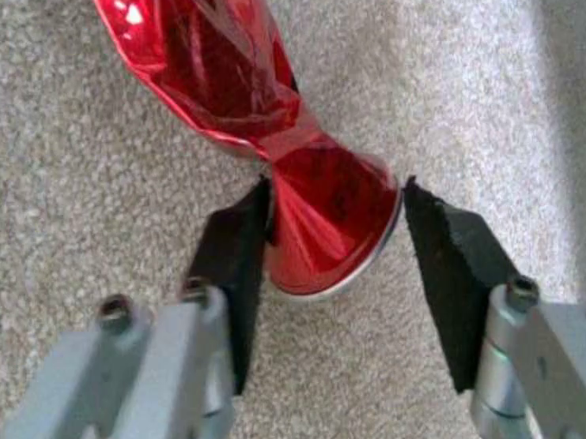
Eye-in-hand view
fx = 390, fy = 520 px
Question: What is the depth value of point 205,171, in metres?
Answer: 0.155 metres

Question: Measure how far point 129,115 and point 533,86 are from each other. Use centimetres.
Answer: 23.7 centimetres

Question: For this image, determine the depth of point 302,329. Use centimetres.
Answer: 17.2 centimetres

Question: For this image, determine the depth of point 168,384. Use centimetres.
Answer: 6.3 centimetres

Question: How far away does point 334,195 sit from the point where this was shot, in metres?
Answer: 0.122 metres

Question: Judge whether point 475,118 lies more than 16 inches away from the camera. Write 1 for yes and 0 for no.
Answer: 0

